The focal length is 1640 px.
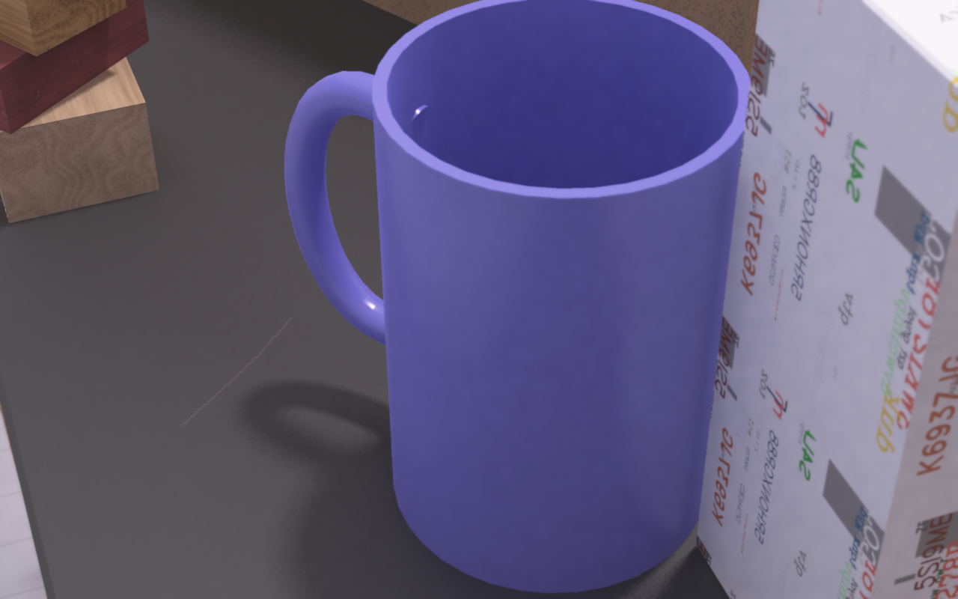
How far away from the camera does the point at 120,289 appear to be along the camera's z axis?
1.534 feet

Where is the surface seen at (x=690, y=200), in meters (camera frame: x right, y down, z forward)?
(0.041, -0.019, 0.319)

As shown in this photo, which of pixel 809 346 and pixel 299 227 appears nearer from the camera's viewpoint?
pixel 809 346

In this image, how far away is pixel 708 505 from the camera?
1.241 feet

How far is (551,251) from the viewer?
317 mm

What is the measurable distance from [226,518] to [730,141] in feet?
0.521

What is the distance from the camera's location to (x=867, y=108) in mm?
271

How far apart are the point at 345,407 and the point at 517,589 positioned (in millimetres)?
76

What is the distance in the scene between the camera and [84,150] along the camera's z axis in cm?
48.6

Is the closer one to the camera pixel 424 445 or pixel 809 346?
pixel 809 346

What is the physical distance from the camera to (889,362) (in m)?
0.283

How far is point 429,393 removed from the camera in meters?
0.357

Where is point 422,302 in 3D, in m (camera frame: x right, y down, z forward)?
(-0.012, 0.001, 0.342)

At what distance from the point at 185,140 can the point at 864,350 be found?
0.291m

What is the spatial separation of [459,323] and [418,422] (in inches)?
1.53

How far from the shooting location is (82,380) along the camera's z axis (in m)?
0.438
